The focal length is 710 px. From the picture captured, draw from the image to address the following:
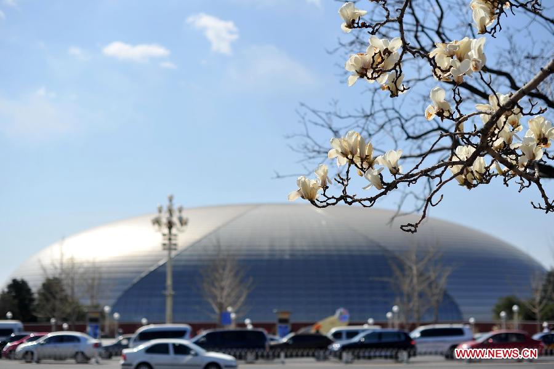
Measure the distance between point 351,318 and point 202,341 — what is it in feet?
116

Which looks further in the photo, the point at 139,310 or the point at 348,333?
the point at 139,310

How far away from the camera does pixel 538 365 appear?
86.4 feet

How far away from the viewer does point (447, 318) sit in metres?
69.9

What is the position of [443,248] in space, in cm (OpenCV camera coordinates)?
(1819, 696, 7725)

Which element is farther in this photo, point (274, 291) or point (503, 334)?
point (274, 291)

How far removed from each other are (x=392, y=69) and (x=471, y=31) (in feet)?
23.3

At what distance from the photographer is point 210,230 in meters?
76.9

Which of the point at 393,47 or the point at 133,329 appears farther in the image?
the point at 133,329

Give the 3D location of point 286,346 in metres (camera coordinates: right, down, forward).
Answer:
(0.52, 8.83, 38.50)

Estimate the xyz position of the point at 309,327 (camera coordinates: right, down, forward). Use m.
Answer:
(2.62, 11.38, 56.22)

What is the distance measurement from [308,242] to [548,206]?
69.2 m

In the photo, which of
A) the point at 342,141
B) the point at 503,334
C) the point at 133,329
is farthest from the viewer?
the point at 133,329

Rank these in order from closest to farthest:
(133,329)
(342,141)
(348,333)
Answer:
(342,141)
(348,333)
(133,329)

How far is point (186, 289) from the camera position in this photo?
232 ft

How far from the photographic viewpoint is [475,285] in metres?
74.3

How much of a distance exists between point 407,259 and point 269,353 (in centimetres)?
3651

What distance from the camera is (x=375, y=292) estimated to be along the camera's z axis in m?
70.1

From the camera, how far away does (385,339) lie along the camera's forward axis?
35.0m

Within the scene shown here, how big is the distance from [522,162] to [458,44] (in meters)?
1.12

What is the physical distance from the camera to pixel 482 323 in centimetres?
6450

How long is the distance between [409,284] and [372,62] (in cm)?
6074

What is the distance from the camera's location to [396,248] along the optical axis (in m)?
74.7
